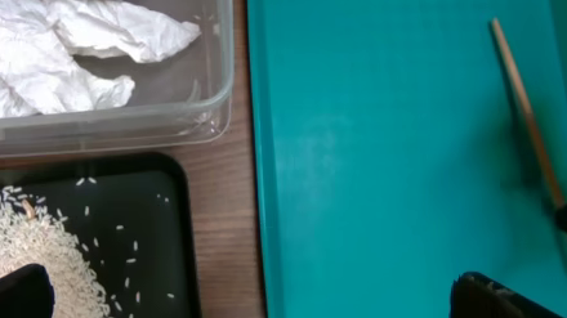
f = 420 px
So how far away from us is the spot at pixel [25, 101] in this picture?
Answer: The spot at pixel [25, 101] sits about 26.8 cm away.
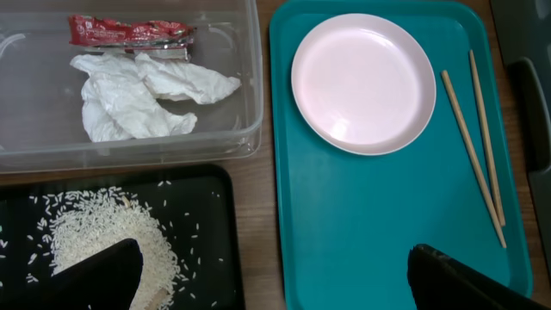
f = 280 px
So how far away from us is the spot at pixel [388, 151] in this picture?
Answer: The spot at pixel [388, 151] sits about 34.1 cm away.
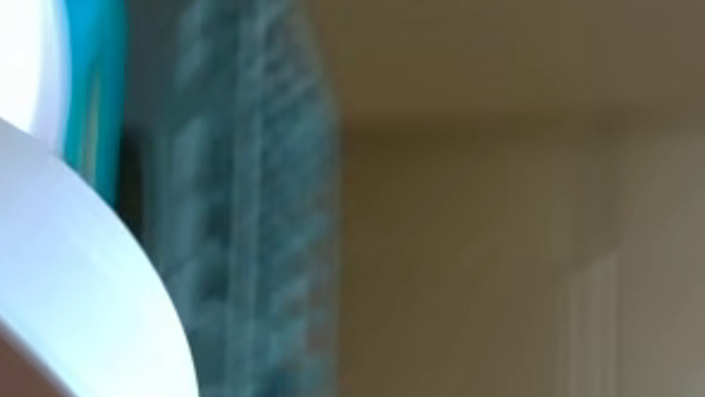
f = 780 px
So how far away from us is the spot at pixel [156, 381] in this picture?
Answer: The spot at pixel [156, 381] sits about 8.5 cm away.
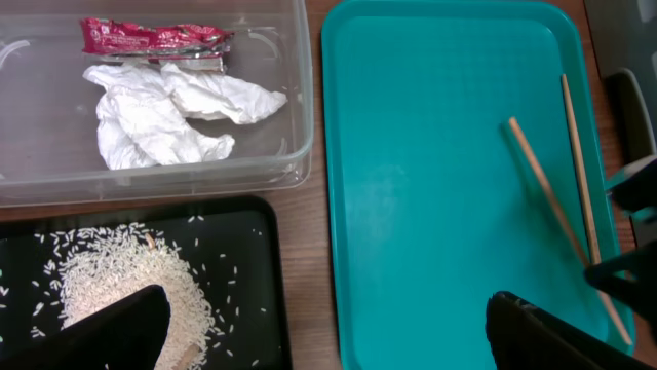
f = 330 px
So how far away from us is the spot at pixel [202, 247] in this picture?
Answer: The spot at pixel [202, 247] sits about 31.7 cm away.
